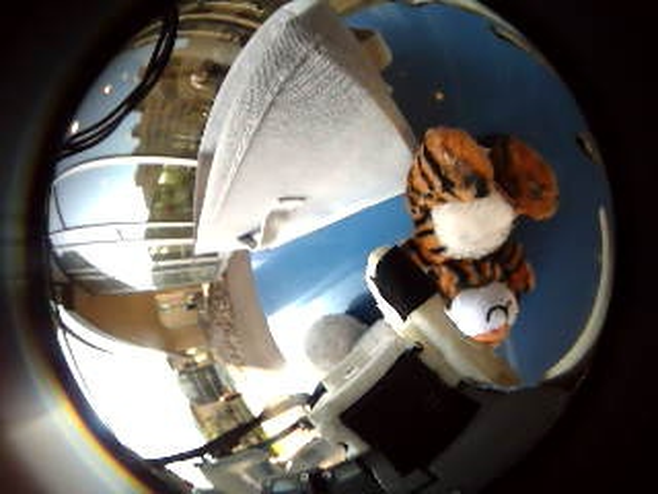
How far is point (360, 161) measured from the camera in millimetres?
81

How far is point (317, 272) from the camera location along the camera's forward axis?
0.24 m

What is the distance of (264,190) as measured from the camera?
83mm

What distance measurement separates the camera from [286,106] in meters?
0.04

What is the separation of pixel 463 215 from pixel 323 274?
0.649ft

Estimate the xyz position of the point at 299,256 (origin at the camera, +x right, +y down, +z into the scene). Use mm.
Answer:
(-51, 24, 274)

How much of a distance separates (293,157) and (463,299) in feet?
0.36

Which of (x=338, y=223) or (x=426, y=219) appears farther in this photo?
(x=338, y=223)

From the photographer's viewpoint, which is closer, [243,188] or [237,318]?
[243,188]

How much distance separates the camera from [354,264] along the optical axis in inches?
7.71

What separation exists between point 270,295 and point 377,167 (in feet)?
1.21

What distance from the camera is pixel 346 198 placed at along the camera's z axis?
0.472 feet

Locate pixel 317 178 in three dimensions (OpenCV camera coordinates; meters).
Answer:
(-0.006, -0.039, 0.090)

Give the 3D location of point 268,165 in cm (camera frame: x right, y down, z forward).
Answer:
(-2.6, -3.3, 6.1)

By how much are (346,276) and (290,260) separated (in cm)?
12.9

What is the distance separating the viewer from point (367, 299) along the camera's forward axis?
0.610 ft

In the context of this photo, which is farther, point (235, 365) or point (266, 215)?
point (235, 365)

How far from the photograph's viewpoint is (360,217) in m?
0.19

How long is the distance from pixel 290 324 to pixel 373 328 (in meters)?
0.24

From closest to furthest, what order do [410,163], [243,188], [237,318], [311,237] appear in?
[243,188]
[410,163]
[311,237]
[237,318]

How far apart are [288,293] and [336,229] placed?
0.18 meters

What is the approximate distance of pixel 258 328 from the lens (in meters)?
2.27

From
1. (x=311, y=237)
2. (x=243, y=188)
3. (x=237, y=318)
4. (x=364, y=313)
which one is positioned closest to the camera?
(x=243, y=188)
